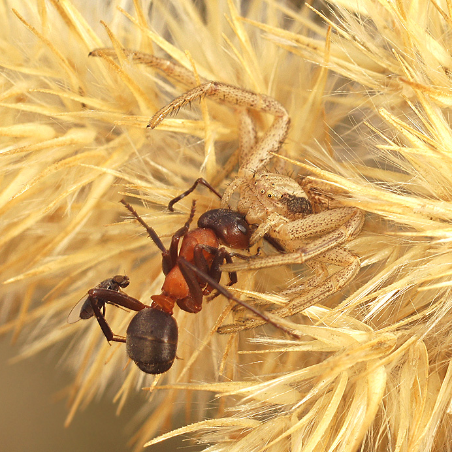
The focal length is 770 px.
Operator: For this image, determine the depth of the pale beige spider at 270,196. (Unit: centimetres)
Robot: 3.1 cm
